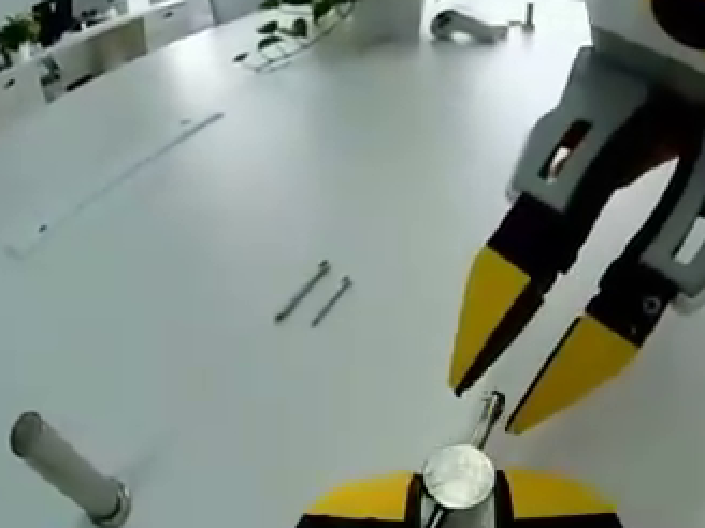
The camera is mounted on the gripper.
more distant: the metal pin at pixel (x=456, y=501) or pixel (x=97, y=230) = Pixel (x=97, y=230).
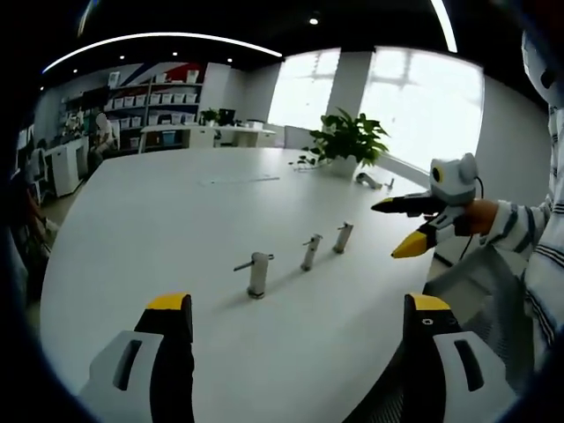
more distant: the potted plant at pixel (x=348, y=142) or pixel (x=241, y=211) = The potted plant at pixel (x=348, y=142).
